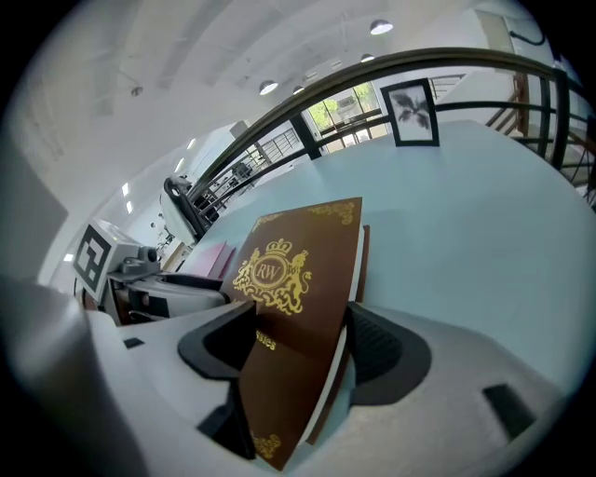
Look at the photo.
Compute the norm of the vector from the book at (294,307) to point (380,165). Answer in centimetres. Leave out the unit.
33.3
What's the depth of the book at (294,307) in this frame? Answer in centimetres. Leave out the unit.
10.5
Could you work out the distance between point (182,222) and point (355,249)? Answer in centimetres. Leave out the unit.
107.7
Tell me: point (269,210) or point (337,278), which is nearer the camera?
point (337,278)
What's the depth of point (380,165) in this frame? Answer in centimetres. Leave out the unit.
27.3
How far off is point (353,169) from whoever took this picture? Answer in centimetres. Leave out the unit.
32.2
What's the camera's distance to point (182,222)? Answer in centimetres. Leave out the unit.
78.7
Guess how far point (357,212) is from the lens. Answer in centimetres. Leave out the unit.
12.5
